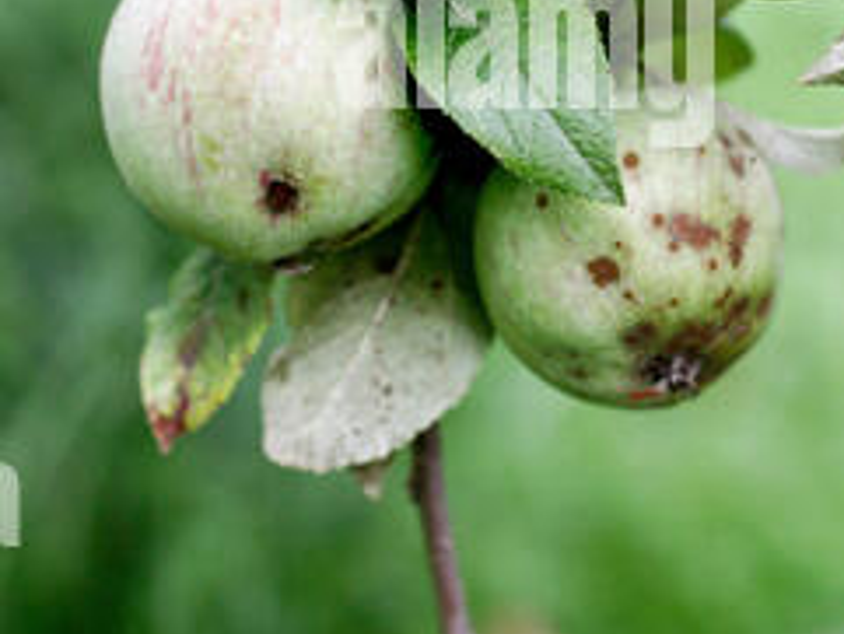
Give me the width of the damaged leaf at (372, 355), please. Use m. Tell me briefly.
Answer: Around 0.039m across.
distance from camera to the twig at (453, 632), in m? Answer in a sentence.
Answer: That's 0.592m.
How far off is the damaged leaf at (372, 355) from whoever took this picture, in m? Tell me briefly.
Answer: 0.554m.
